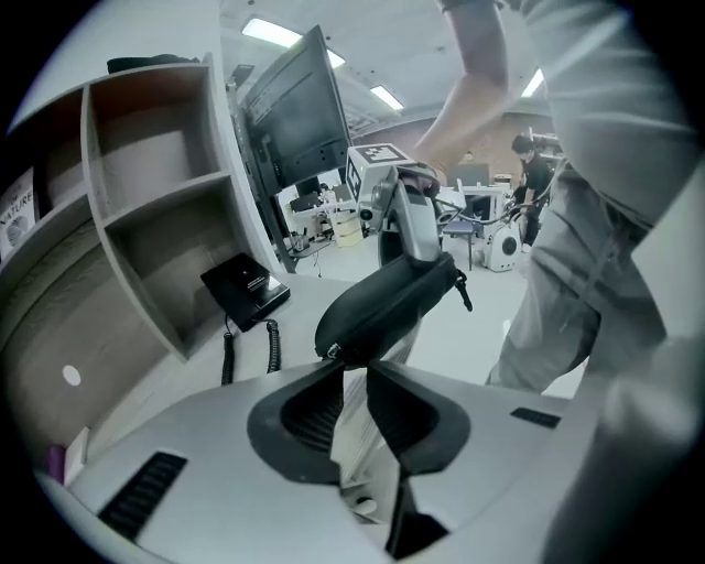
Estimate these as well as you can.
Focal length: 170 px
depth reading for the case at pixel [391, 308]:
111 millimeters
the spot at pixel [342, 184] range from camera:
2329 millimeters
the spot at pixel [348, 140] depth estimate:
544 millimeters
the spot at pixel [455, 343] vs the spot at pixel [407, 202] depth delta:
787 millimeters
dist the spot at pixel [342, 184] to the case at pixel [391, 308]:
2684 millimeters
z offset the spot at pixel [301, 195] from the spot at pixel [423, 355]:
2020 millimeters
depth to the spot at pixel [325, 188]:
2734 millimeters
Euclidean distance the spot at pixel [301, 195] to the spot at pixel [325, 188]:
558 millimeters
